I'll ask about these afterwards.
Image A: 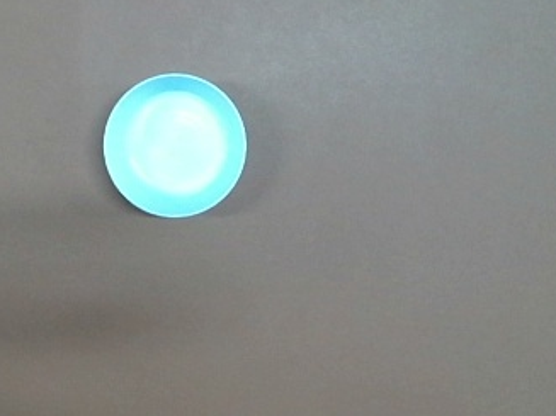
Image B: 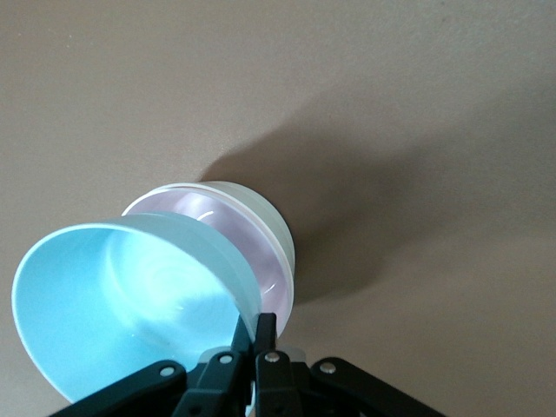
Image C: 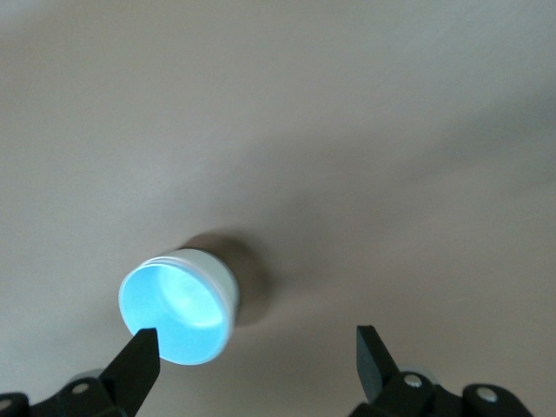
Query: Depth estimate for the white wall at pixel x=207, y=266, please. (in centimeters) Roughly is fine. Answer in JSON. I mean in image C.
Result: {"value_cm": 31}
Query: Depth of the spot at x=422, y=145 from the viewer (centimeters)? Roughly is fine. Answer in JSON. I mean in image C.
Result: {"value_cm": 27}
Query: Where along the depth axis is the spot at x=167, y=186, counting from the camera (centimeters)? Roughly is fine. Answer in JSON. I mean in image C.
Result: {"value_cm": 35}
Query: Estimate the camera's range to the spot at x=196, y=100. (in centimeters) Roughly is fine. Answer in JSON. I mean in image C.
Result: {"value_cm": 32}
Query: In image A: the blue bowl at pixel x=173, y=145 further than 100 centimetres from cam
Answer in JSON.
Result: {"value": false}
